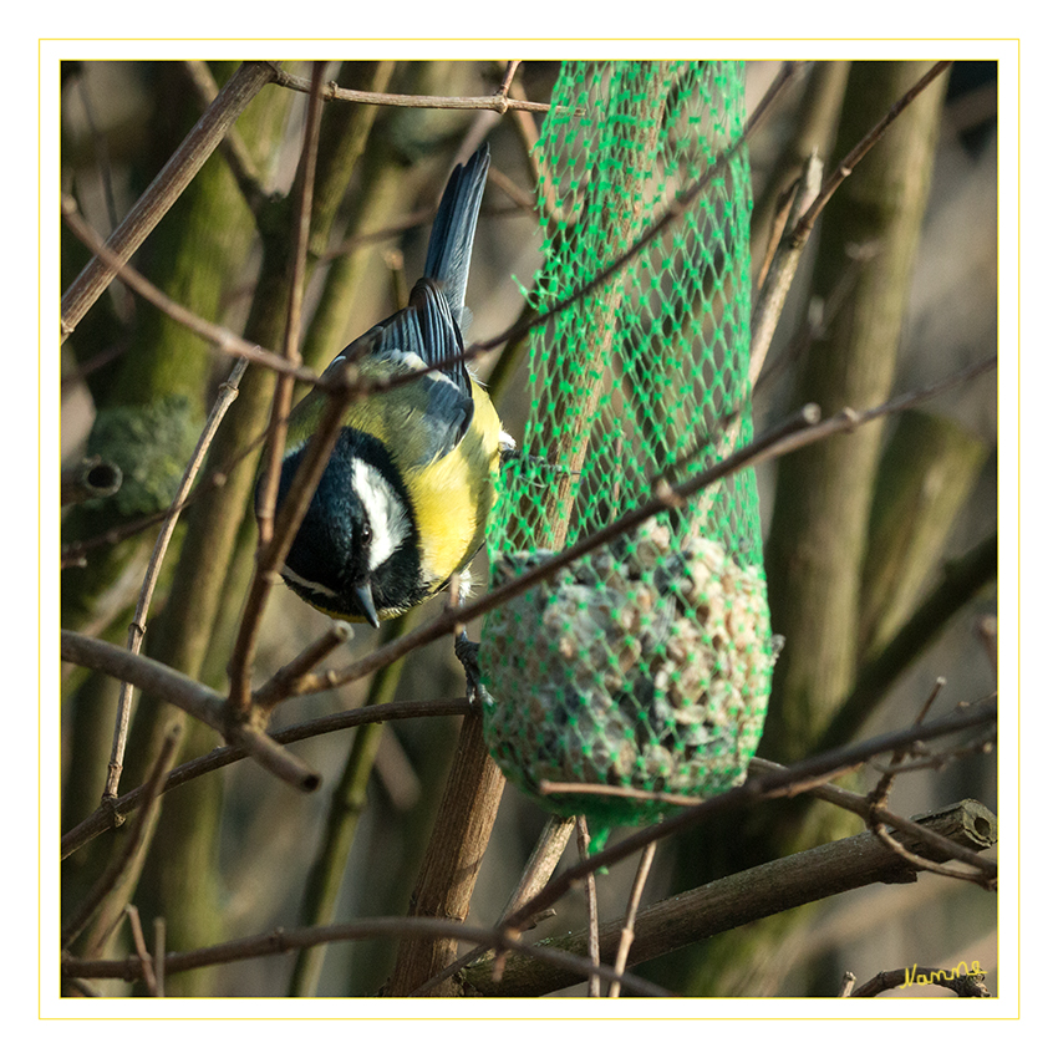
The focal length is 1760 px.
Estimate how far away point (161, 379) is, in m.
0.545
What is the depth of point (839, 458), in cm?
57.5
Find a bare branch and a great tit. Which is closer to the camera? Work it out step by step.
Bare branch: at (162, 192), depth ~ 39.1 cm
Great tit: at (405, 447), depth ~ 49.8 cm
Comparison: 39.1 < 49.8
Answer: bare branch
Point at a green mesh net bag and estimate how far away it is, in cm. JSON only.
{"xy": [610, 442], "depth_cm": 41.2}
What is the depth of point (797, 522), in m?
0.572
